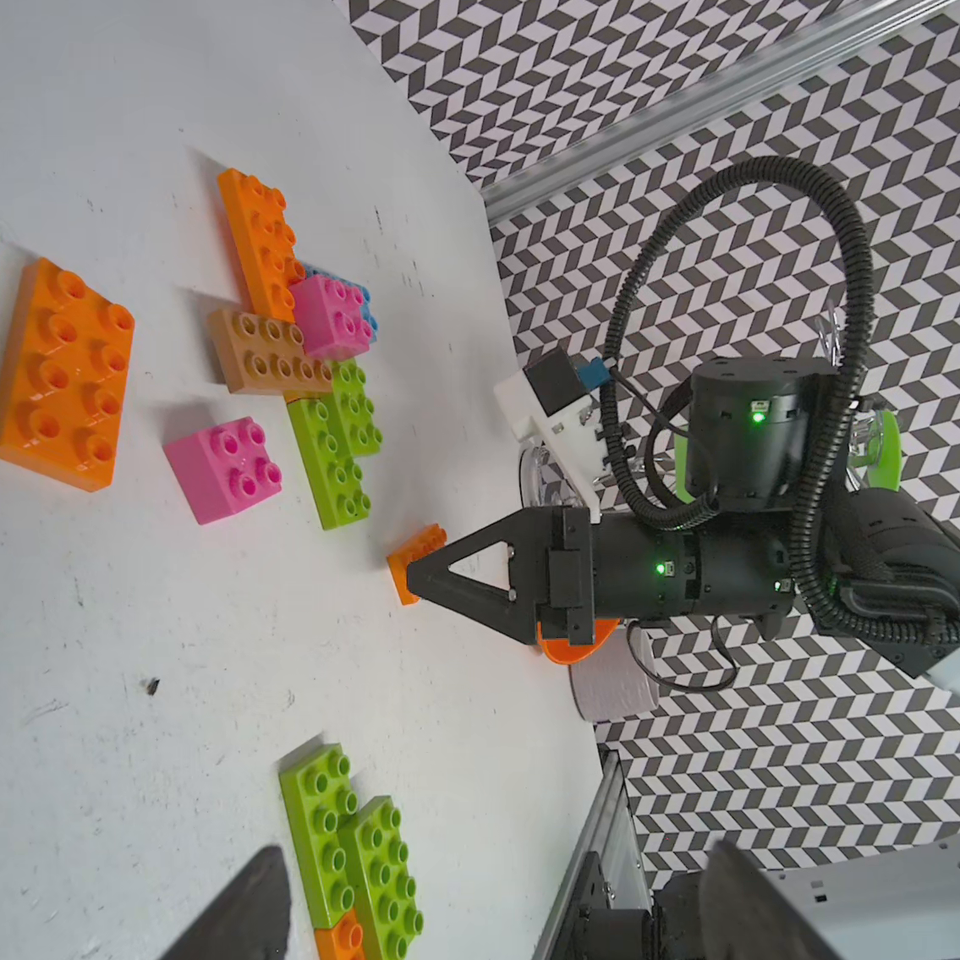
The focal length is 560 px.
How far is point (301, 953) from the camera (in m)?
0.24
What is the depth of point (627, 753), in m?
0.79
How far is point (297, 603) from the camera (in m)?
0.27
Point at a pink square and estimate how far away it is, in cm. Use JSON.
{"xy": [226, 473], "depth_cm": 22.4}
